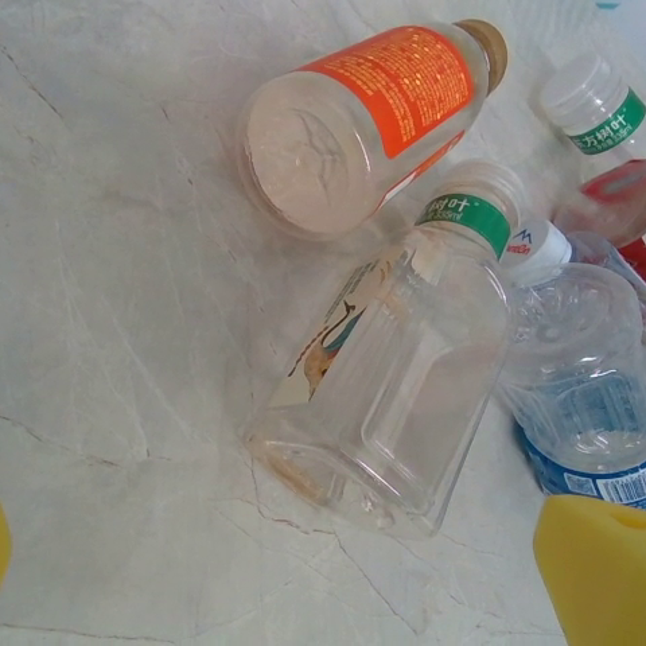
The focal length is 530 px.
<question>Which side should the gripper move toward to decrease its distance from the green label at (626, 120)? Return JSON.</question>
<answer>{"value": "right"}</answer>
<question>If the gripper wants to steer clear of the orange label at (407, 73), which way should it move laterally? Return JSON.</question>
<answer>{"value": "left"}</answer>
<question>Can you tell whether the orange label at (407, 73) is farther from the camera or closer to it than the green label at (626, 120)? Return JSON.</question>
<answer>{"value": "closer"}</answer>
